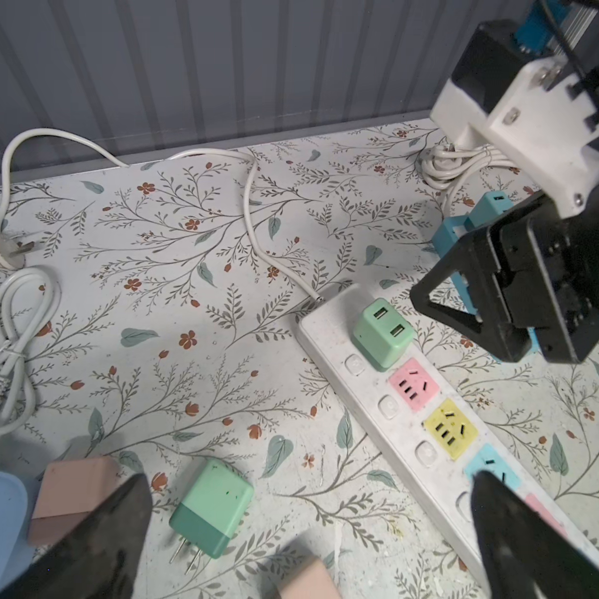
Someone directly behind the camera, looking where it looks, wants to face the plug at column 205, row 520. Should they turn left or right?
Left
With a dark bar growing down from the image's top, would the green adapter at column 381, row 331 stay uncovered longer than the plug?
No
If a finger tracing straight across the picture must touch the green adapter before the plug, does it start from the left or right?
Right
